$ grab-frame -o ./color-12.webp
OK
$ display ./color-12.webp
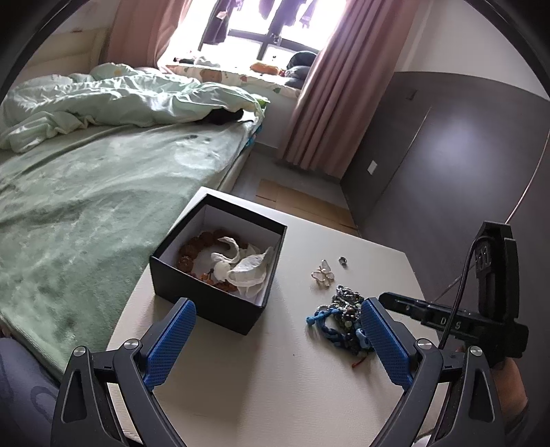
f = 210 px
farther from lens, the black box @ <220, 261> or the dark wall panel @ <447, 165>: the dark wall panel
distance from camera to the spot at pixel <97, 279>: 6.4 in
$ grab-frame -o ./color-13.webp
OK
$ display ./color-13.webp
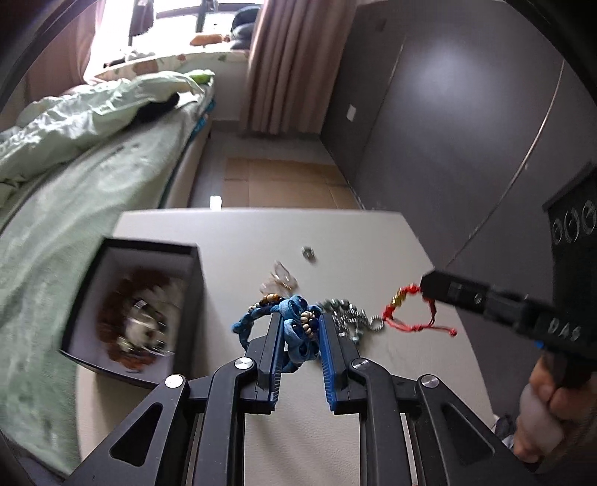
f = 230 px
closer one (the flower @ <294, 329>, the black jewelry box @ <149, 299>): the flower
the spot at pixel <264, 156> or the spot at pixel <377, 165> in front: the spot at pixel <377, 165>
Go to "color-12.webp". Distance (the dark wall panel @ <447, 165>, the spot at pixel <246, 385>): 39.3 in
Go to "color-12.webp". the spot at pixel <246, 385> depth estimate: 6.0 in
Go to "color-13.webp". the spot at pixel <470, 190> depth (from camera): 20.1 in
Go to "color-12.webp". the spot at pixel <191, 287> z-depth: 6.2 in
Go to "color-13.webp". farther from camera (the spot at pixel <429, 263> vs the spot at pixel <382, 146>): the spot at pixel <382, 146>
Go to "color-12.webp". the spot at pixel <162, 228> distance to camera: 10.2 in
